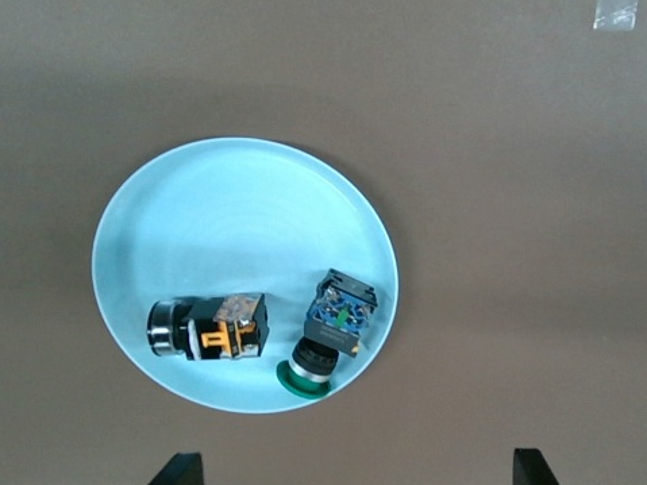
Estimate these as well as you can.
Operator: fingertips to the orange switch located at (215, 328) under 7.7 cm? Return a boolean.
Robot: False
